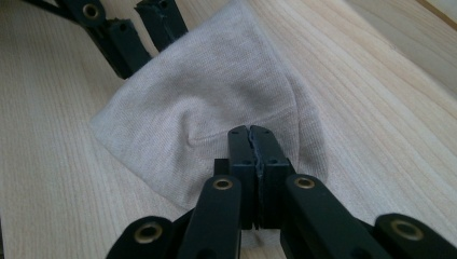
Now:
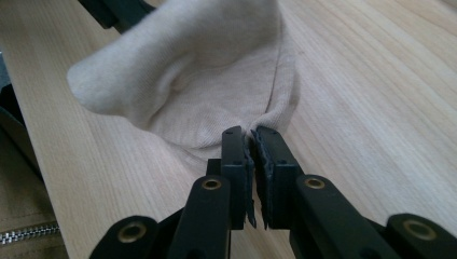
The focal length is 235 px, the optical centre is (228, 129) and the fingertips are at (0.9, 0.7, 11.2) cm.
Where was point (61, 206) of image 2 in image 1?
[14, 239]
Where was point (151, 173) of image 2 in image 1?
[126, 208]
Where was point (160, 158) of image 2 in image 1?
[138, 192]
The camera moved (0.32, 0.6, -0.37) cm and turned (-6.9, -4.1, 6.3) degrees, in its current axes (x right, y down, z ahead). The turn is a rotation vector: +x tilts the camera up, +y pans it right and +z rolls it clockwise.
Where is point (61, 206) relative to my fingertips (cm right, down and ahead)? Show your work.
In image 1: (14, 239)
Lens distortion: small
Corrected for the turn = (14, 239) rotated by (6.9, 4.1, -6.3) degrees = (63, 220)
Disparity in y = 220 - 206 = 14 px
Pixels from centre = 220 - 129 = 91 px
Depth = (focal length * move down - pixels from centre * move ahead) / disparity = (235 * 0.6 - 91 * (-0.37)) / 14 = (141 - (-33.67)) / 14 = 174.67 / 14 = 12.5 cm
Right of the camera = (x - centre x) * depth / focal length = (61 - 228) * 12.5 / 235 = -8.9 cm
Down from the camera = (y - centre y) * depth / focal length = (206 - 129) * 12.5 / 235 = 4.1 cm
Offset = (right, down, depth) - fingertips = (-8.9, 4.1, 12.5) - (0.9, 0.7, 11.2) = (-9.8, 3.4, 1.3) cm
Between the fingers? no
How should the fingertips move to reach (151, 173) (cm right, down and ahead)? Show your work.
In image 1: (126, 208)
Lens distortion: small, but there's too little parallax to triangulate reliably
Depth ≈ 12.3 cm
Right of the camera = (x - centre x) * depth / focal length = (151 - 228) * 12.3 / 235 = -4.0 cm
Down from the camera = (y - centre y) * depth / focal length = (173 - 129) * 12.3 / 235 = 2.3 cm
Offset = (right, down, depth) - fingertips = (-4.0, 2.3, 12.3) - (0.9, 0.7, 11.2) = (-4.9, 1.6, 1.1) cm
Between the fingers? no
